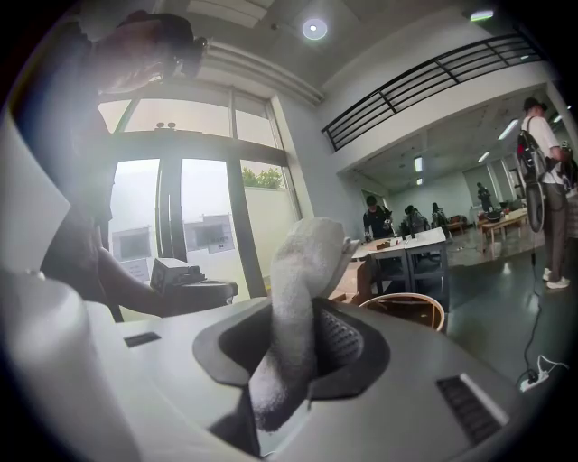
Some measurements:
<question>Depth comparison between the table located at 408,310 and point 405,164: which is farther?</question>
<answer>point 405,164</answer>
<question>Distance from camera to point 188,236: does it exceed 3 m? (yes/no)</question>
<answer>no</answer>
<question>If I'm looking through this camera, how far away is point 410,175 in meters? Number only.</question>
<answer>3.89</answer>
